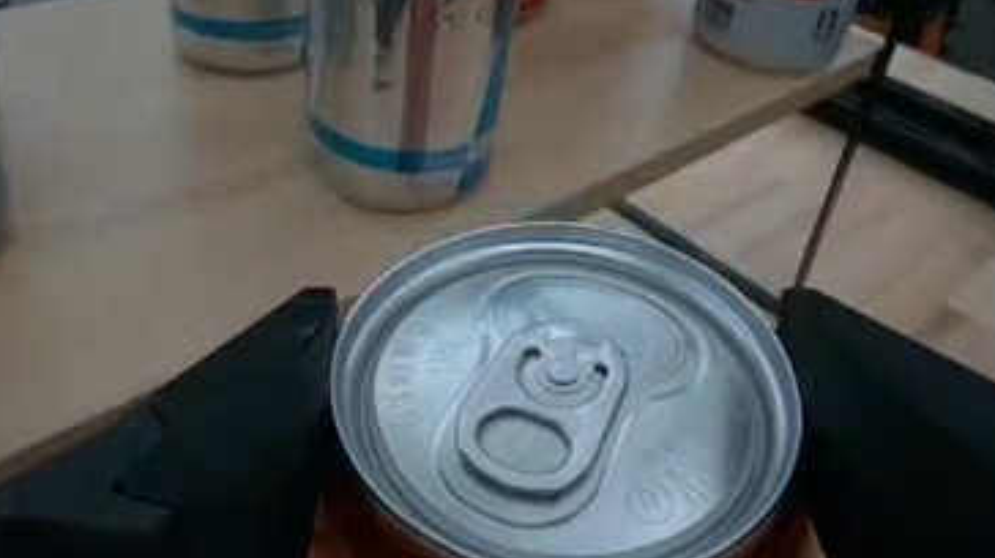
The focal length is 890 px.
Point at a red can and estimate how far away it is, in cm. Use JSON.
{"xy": [561, 526], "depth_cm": 8.5}
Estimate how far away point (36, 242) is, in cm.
20.9
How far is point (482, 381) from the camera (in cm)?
9.7
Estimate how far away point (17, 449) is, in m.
0.163
